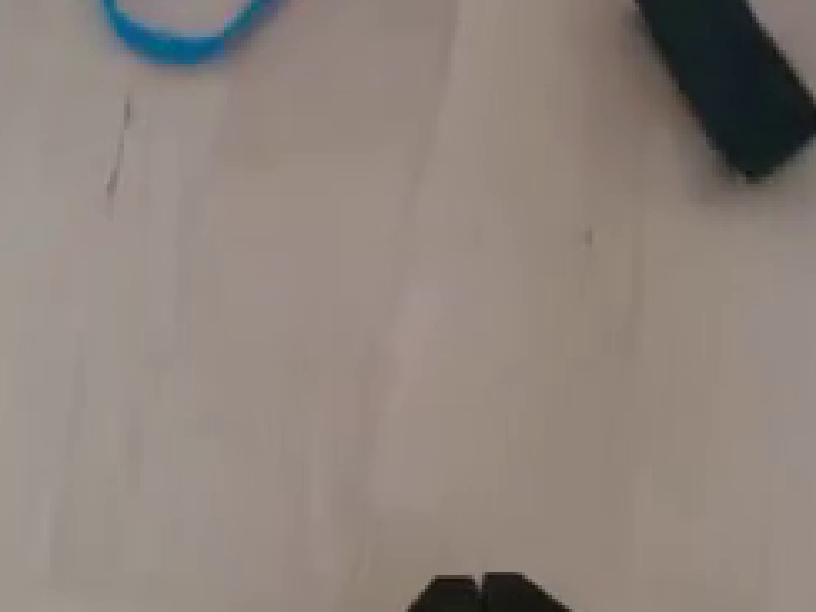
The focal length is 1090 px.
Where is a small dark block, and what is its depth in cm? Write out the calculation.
Location: (750, 102)
Edge pixels: (681, 88), (766, 34)
Apparent span = √((766 − 681)² + (88 − 34)²) = 101 px
True span ≈ 2.0 cm
Depth = focal length × true span ÷ apparent span = 1090 × 2.0 ÷ 101 = 21.6 cm
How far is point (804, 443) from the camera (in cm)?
22.0
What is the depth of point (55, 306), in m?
0.23
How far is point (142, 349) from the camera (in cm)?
22.3
